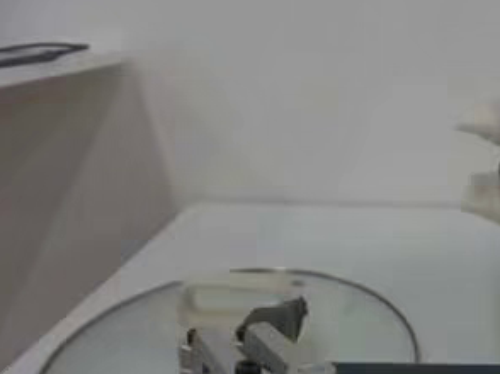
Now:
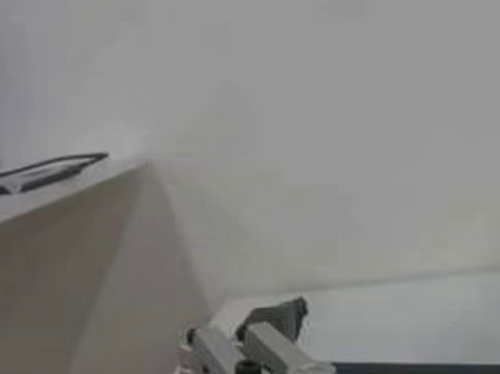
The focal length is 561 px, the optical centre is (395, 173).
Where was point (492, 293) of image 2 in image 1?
[445, 228]
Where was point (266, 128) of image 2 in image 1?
[249, 42]
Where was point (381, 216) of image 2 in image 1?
[351, 143]
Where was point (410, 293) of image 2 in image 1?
[368, 218]
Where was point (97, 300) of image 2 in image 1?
[71, 188]
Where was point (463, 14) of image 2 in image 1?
out of view
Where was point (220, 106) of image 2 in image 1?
[206, 14]
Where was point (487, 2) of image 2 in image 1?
out of view
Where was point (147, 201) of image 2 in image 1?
[126, 99]
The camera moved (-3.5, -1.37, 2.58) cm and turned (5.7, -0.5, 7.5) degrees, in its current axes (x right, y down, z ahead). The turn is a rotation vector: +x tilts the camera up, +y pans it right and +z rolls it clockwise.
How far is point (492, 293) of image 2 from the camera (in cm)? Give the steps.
In image 1: (445, 228)
Lens distortion: small
Without the rotation = (445, 228) rotated by (-5.7, 0.5, -7.5) degrees = (461, 278)
Disparity in x = 461 - 492 = -31 px
Pixels from centre = 461 - 395 = 66 px
Depth = (focal length * move right - pixels from centre * move ahead) / disparity = (561 * (-3.5) - 66 * 2.58) / (-31) = (-1963.5 - 170.28) / (-31) = -2133.78 / (-31) = 68.8 cm
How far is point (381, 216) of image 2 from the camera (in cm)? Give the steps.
In image 1: (351, 143)
Lens distortion: small
Without the rotation = (351, 143) rotated by (-5.7, 0.5, -7.5) degrees = (356, 204)
Disparity in x = 356 - 381 = -25 px
Pixels from centre = 356 - 395 = -39 px
Depth = (focal length * move right - pixels from centre * move ahead) / disparity = (561 * (-3.5) - (-39) * 2.58) / (-25) = (-1963.5 - (-100.62)) / (-25) = -1862.88 / (-25) = 74.5 cm
